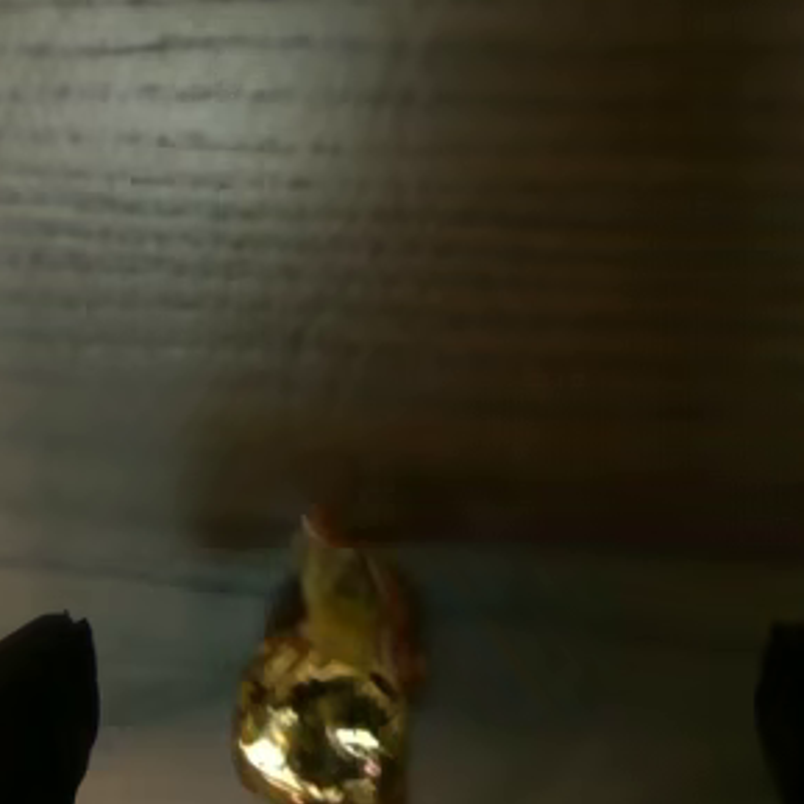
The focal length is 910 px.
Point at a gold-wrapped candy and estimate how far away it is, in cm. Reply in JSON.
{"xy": [321, 727], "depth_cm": 11.1}
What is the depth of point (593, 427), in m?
0.115
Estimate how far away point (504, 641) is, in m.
0.122
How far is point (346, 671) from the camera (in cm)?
11.2
